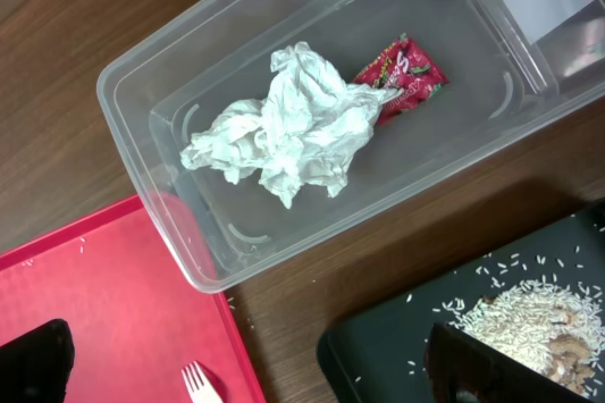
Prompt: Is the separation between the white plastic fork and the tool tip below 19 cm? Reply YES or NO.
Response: NO

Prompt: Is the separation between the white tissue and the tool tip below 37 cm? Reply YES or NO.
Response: YES

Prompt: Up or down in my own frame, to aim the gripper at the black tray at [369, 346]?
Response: down

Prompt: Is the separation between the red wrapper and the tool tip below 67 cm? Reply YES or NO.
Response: YES

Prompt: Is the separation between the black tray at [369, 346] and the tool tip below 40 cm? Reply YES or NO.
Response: YES

